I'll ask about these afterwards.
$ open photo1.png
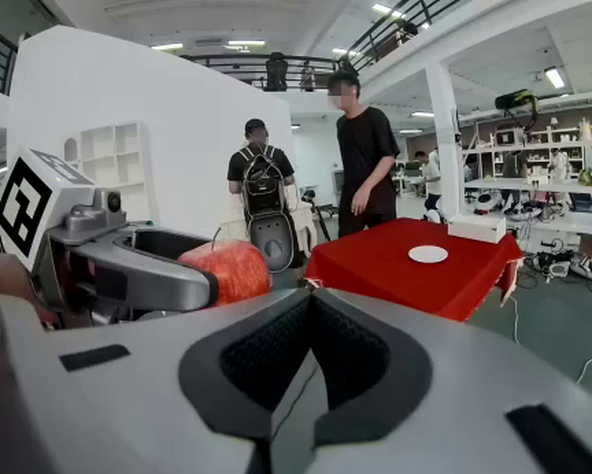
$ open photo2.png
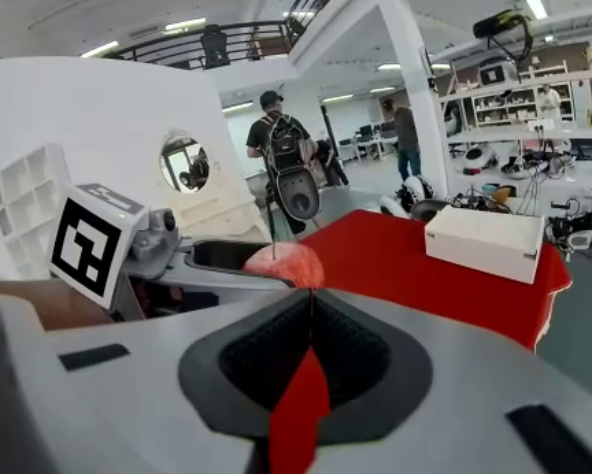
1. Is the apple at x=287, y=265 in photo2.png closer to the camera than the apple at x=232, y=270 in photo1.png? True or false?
False.
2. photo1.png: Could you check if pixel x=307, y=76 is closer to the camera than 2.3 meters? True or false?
False.
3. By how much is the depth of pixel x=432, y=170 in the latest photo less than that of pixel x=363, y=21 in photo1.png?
1.89 meters.
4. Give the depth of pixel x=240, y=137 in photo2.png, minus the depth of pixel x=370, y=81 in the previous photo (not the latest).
1.34 meters.
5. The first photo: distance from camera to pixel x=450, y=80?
1.76 meters.
